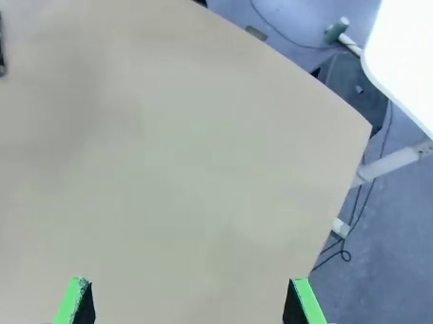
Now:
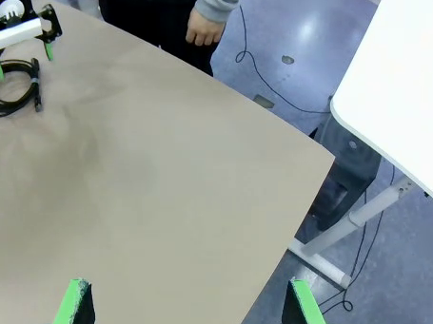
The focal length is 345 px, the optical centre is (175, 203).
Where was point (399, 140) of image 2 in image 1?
[432, 105]
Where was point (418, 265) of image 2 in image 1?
[415, 214]
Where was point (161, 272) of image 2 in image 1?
[175, 284]
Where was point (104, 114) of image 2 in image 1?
[86, 73]
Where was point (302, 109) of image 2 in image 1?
[297, 43]
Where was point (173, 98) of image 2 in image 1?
[177, 47]
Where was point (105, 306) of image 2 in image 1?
out of view
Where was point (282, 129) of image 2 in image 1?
[312, 90]
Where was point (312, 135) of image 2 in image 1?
[314, 75]
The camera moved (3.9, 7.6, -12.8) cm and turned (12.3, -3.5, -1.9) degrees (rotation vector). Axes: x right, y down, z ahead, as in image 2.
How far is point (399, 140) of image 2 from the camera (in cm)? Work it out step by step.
Same point in image 1: (432, 105)
Lens distortion: too large to triangulate
Estimated depth ≈ 63.2 cm
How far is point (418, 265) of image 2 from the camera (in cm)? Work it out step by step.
Same point in image 1: (415, 214)
Lens distortion: too large to triangulate
Estimated depth ≈ 145.1 cm
